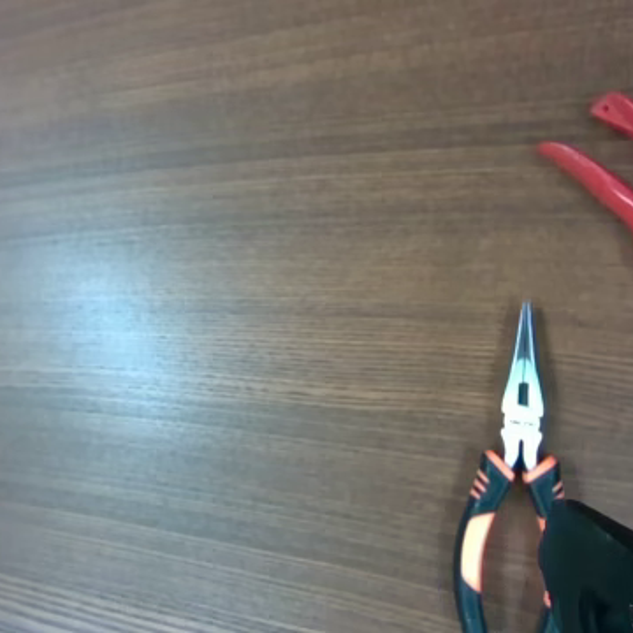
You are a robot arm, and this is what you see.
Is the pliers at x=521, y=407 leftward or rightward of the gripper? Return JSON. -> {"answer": "right"}
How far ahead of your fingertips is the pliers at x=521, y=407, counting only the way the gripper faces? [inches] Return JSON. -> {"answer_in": 6.4}
